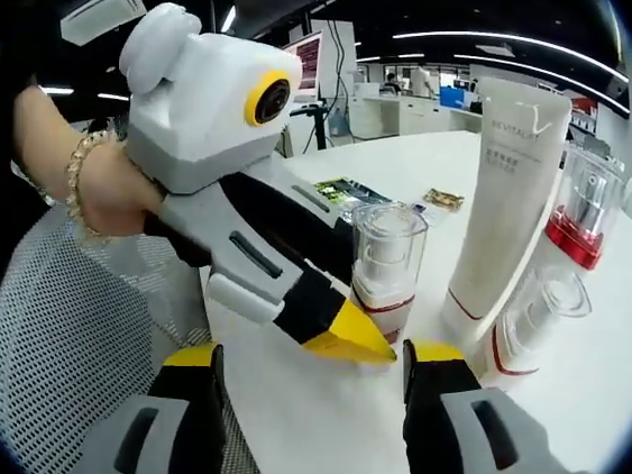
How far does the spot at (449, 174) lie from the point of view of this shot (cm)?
Approximately 44.2 cm.

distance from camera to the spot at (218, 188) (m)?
The depth is 0.104 m.

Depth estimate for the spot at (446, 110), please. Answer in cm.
About 203.2 cm from the camera.

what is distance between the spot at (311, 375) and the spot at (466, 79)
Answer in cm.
Estimated: 625.2 cm.

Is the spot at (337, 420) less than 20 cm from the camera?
yes

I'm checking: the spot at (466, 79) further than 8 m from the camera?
no

